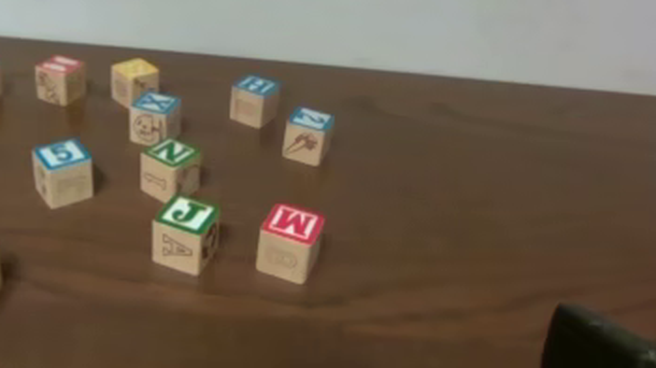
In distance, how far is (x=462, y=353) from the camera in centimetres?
33.4

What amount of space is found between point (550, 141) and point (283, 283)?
312 mm

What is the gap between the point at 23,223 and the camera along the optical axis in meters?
0.353

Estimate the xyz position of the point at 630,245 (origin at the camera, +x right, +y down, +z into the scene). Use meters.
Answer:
(0.197, 0.040, 0.444)

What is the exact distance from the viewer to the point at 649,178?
0.527m

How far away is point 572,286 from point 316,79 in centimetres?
29.9

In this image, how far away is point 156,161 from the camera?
381 millimetres

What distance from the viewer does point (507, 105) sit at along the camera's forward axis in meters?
0.605

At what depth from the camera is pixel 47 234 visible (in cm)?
34.9

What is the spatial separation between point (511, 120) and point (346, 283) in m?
0.289

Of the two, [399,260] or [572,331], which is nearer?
[572,331]

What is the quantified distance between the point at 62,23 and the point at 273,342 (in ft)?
1.405

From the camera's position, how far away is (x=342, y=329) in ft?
1.092

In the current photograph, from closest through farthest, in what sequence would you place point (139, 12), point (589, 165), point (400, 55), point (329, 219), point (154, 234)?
1. point (154, 234)
2. point (329, 219)
3. point (589, 165)
4. point (139, 12)
5. point (400, 55)

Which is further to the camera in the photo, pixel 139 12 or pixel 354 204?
pixel 139 12

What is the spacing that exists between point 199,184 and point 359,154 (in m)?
0.136

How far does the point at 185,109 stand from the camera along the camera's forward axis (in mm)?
503

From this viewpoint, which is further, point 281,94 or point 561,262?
point 281,94

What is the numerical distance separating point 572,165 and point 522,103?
0.109 m

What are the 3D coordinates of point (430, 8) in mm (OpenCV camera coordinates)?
(98, -172, 609)

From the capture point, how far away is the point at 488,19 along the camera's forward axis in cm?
62.2

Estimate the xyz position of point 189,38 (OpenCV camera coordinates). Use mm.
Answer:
(-141, -148, 598)

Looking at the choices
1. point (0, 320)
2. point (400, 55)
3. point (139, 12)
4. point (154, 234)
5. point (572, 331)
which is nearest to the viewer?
point (572, 331)
